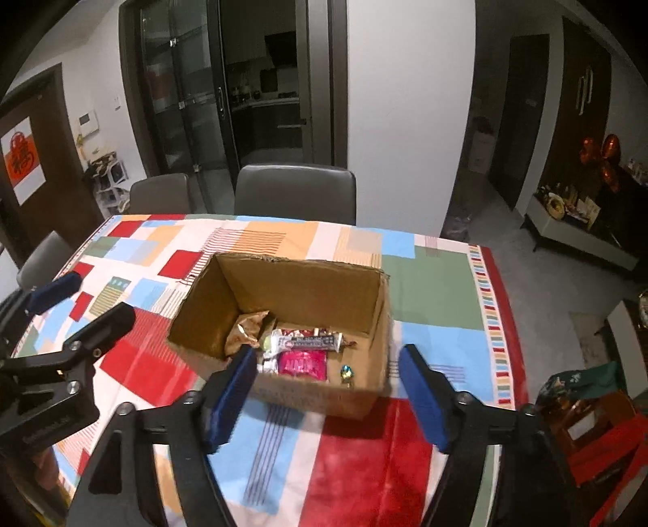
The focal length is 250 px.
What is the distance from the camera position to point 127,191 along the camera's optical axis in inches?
56.28

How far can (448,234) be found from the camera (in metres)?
1.533

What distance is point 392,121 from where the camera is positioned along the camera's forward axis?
101.4cm

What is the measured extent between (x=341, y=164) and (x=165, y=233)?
962mm

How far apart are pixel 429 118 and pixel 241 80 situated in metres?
3.211

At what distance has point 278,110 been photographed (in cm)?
270.4

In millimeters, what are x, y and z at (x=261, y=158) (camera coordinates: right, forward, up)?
(-858, 2883, 1554)

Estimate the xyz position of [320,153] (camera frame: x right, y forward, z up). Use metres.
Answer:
(-0.045, 1.401, 0.769)

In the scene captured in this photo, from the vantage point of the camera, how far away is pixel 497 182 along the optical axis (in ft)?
7.933

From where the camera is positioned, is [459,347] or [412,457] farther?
[459,347]

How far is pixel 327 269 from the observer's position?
30.3 cm

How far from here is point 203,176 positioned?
1.581 metres

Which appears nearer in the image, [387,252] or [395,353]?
[395,353]

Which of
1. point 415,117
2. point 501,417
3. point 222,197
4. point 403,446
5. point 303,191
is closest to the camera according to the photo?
point 501,417

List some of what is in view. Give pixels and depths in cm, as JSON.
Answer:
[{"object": "small wrapped sweet", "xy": [347, 372], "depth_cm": 33.8}, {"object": "long silver snack bar", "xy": [306, 343], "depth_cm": 35.4}, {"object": "pink packet", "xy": [302, 364], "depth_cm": 33.7}]

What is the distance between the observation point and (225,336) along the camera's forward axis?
0.368 m

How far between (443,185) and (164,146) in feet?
6.433

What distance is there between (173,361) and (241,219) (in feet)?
1.401
